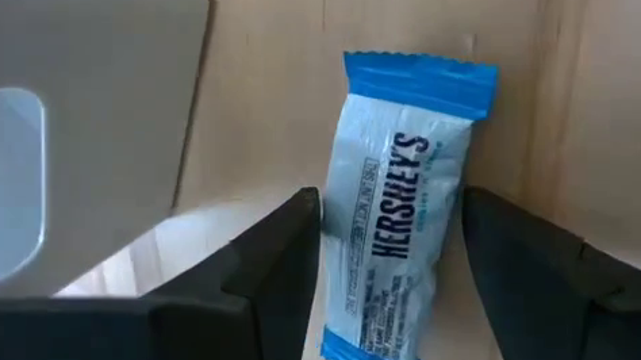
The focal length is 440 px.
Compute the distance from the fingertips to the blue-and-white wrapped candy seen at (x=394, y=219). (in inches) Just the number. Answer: 0.4
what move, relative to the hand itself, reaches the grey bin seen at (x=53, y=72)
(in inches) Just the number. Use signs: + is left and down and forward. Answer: 3.1, -1.3, 0.0
